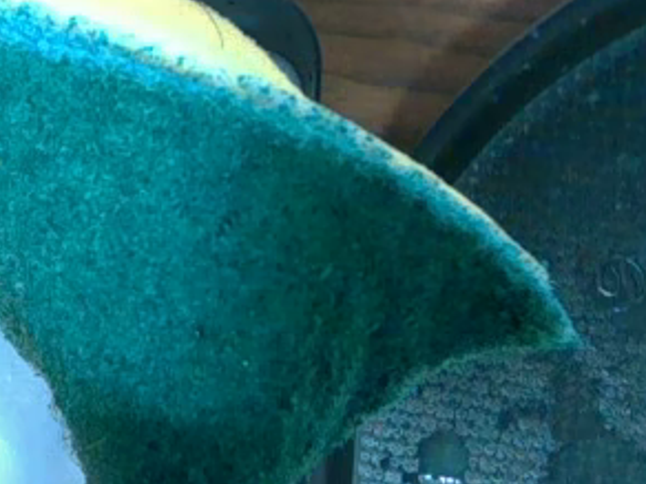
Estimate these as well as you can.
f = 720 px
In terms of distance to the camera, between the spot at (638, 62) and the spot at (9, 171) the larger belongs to the spot at (638, 62).
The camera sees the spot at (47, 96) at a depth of fifty-nine millimetres.
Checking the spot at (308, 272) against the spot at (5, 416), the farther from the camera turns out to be the spot at (5, 416).
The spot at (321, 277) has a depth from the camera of sixty-four millimetres.
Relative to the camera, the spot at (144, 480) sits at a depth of sixty-seven millimetres.
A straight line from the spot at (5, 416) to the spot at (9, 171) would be two hundred fourteen millimetres long.
